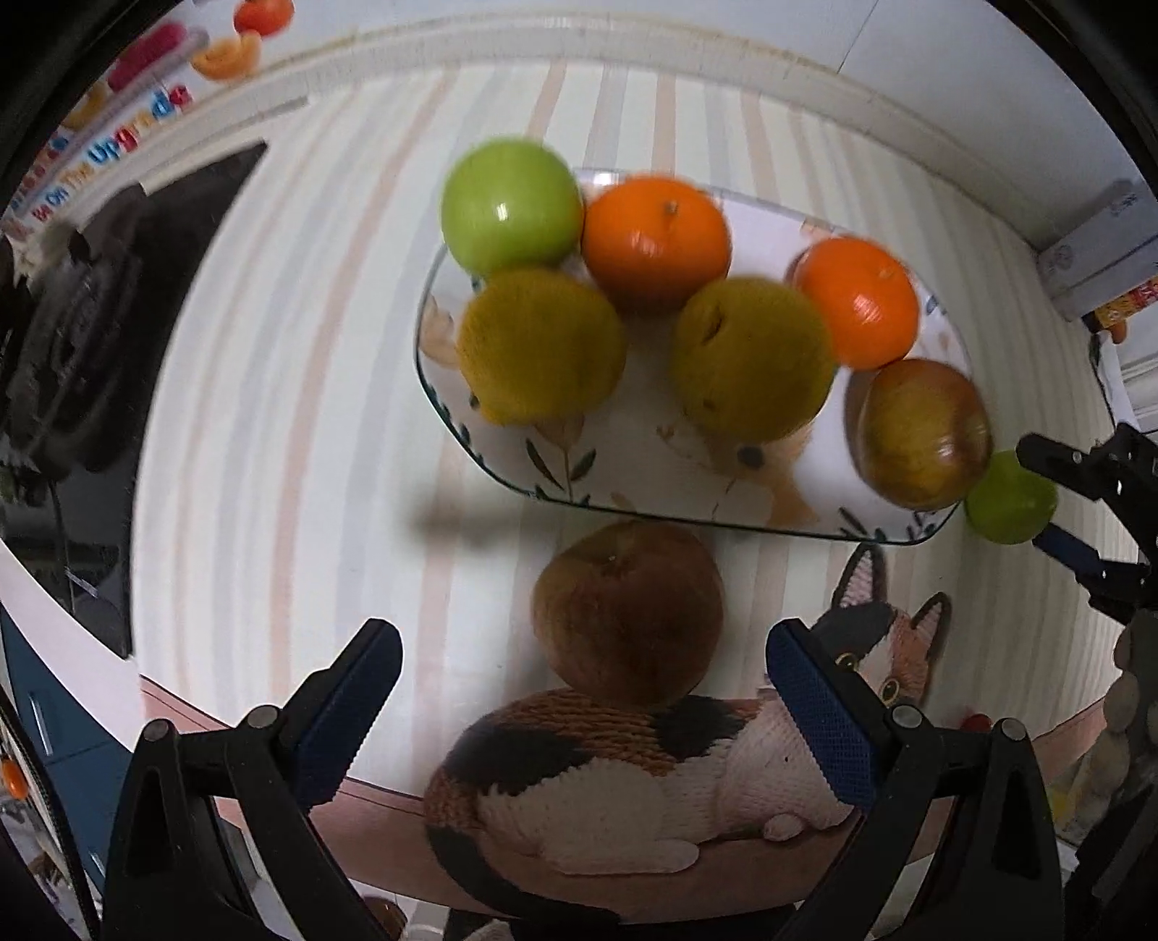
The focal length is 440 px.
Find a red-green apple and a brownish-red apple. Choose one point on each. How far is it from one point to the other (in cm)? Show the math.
Red-green apple: at (923, 433), depth ≈ 12.8 cm
Brownish-red apple: at (627, 612), depth ≈ 12.1 cm
Difference in the image plane ≈ 12.7 cm
Depth difference = 12.8 − 12.1 = 0.7 cm
Total distance = √(difference in the image plane² + depth difference²) = √(12.7² + 0.7²) = 12.7 cm
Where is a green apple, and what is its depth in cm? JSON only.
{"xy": [509, 205], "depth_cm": 13.0}
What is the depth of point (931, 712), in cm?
17.7
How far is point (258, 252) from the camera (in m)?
0.194
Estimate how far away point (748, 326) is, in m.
0.124
